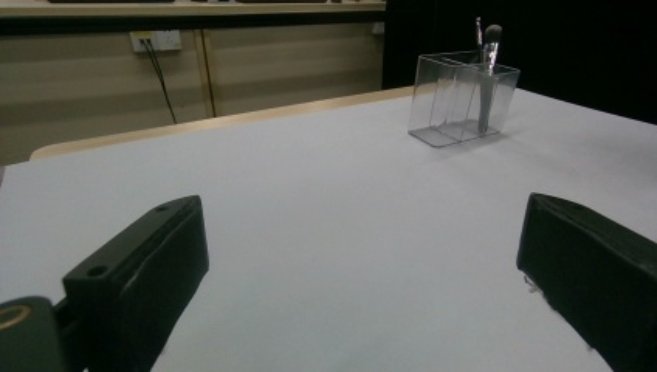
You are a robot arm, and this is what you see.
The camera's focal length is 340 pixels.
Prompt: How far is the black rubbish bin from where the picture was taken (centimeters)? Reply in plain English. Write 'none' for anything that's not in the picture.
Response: none

Prompt: Where in the image do you see the holder, and how far from the camera (in centimeters)? Write 'none' for anything that's not in the picture.
Response: (464, 98), 39.6 cm

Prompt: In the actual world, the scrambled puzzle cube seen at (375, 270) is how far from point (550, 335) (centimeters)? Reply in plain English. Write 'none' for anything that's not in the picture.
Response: none

